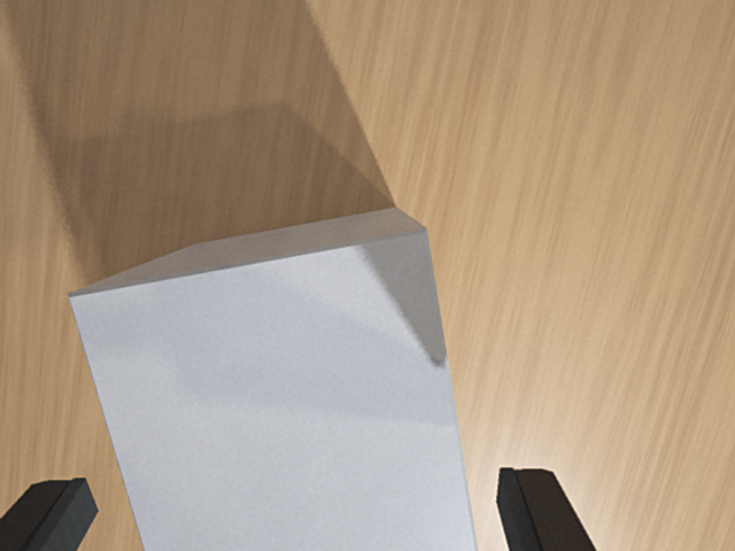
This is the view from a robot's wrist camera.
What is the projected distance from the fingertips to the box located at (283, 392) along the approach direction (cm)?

1.8 cm.

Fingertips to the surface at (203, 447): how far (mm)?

25 mm.

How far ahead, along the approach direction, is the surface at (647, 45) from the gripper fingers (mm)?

119 mm.

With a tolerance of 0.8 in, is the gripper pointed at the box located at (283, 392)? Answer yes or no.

Yes.

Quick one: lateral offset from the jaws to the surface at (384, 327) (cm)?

1.6 cm right.

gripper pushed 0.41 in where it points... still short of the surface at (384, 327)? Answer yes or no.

Yes.

